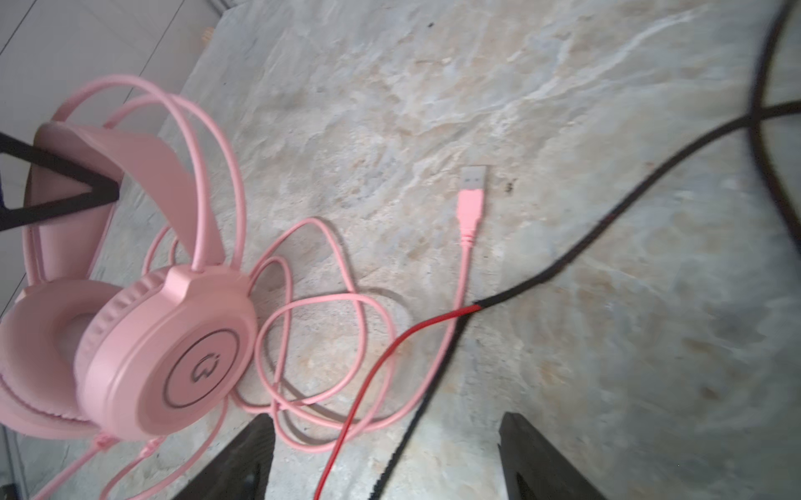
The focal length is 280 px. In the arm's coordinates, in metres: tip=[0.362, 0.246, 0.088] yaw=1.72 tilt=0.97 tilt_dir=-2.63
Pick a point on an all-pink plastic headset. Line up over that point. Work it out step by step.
All-pink plastic headset: at (165, 348)
Where the gripper would land: (442, 418)
Offset right in the image ≈ -0.124 m
Offset up in the image ≈ 0.033 m
Image right, in the arm's axes = (cos(yaw), sin(yaw)) = (cos(1.72), sin(1.72)) = (-0.149, 0.989)
Image up, in the arm's axes = (-sin(yaw), cos(yaw)) = (-0.989, -0.149)
Move = offset right · image right + offset up · image up = -0.124 · (-0.149, 0.989) + 0.033 · (-0.989, -0.149) = (-0.014, -0.128) m
Goal = tip + move = (0.362, 0.246) + (-0.014, -0.128) = (0.348, 0.118) m
Distance to move = √((-0.014)² + (-0.128)²) = 0.129 m
Lined up to begin with (within 0.02 m)? 0.129 ≥ 0.02, so no
